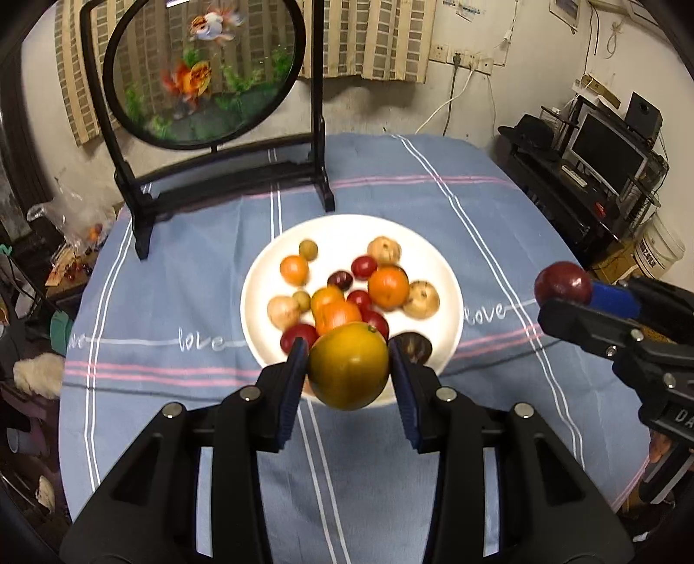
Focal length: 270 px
**Is the red fruit at pixel <564, 280> farther from the camera than the big orange at pixel <389, 284>, or is it the other way around?**
the big orange

**Is the black stand at pixel <194, 183> nearer to the camera than the goldfish at pixel <189, 83>, or the other way round?**
the goldfish

**Set the gripper width for the big orange at pixel <389, 284>: how wide is it?**
1.7 inches

**Q: distance between the big orange at pixel <389, 284> and the black stand at pixel <194, 183>?**
14.2 inches

